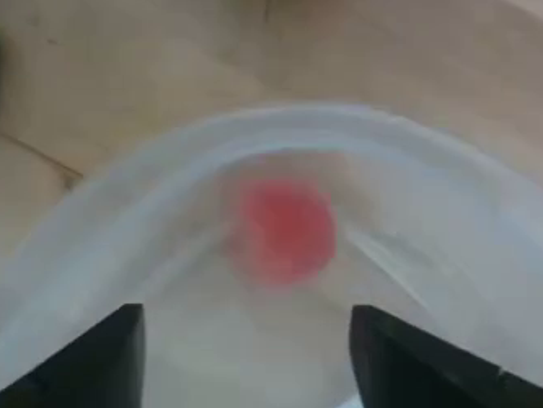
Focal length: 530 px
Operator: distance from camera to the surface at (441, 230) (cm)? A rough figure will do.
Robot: 16cm
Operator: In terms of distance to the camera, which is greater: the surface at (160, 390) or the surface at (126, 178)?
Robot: the surface at (160, 390)
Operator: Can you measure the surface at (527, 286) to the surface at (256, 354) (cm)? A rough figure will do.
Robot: 8cm
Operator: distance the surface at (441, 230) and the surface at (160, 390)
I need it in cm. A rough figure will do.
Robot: 10cm
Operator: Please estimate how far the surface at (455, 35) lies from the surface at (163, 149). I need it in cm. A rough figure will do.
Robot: 8cm
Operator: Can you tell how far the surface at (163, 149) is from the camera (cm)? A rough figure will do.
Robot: 15cm
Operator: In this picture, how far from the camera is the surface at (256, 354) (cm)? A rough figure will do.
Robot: 17cm
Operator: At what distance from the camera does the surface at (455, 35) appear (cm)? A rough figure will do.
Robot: 14cm
